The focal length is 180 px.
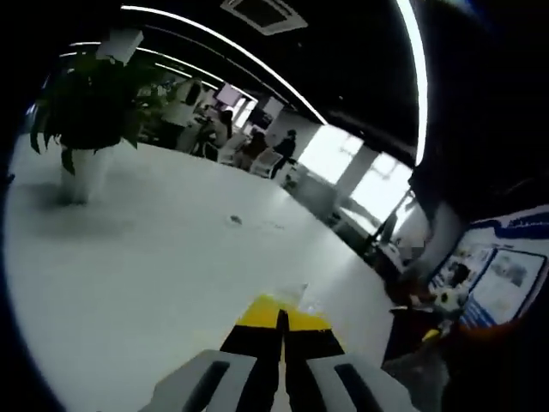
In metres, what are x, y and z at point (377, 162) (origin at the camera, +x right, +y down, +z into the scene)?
(2.544, -1.697, 4.299)

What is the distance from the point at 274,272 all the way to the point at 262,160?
2833 millimetres

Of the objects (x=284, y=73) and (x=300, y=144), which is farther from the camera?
(x=300, y=144)

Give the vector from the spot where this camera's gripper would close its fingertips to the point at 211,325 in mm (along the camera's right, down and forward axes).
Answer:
(-110, 106, 110)

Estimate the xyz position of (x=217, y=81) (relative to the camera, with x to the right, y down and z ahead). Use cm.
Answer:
(-221.1, -477.0, 431.9)

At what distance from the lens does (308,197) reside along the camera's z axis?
167.5 cm

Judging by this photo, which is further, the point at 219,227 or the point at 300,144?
the point at 300,144

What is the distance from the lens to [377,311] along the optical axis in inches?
21.24

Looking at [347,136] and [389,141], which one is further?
[347,136]

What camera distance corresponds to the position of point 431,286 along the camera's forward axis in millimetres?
2660

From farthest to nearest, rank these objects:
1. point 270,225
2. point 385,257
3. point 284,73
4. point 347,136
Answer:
point 347,136, point 284,73, point 385,257, point 270,225

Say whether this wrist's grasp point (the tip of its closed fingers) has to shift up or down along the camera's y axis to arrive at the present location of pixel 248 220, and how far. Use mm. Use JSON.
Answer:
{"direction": "up", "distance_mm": 66}

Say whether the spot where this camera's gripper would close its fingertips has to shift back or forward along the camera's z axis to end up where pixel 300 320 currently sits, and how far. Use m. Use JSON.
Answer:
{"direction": "back", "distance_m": 0.036}

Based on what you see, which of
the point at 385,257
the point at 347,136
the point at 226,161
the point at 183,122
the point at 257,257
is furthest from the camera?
the point at 347,136

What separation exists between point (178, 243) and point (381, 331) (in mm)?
613

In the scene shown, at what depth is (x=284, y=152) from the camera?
3.316 m

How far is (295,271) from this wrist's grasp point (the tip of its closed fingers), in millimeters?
385

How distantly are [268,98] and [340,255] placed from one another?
6.121 meters

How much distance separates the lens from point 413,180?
79.9 cm

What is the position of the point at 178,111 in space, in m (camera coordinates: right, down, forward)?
(-1.363, -1.472, 1.717)

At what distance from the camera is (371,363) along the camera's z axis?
30.5cm

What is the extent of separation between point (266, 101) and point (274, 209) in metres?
5.848

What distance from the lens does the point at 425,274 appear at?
10.457 feet

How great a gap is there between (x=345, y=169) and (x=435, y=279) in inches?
146.64

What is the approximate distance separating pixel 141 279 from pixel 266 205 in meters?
0.646

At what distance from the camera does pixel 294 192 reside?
162.8cm

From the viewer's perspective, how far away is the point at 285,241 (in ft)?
2.051
